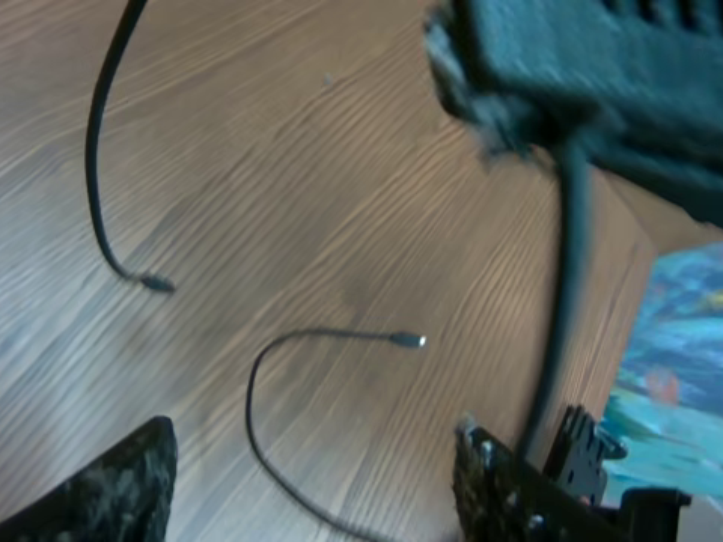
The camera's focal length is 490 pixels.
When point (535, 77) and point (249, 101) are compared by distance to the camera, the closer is point (535, 77).
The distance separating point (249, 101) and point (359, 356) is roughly 28 cm.
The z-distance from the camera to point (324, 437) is 44 cm.
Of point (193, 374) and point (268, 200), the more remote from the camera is point (268, 200).
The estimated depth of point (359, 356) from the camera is 49 cm.
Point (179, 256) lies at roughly 41 cm from the camera.
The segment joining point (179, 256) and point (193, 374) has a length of 10 cm.
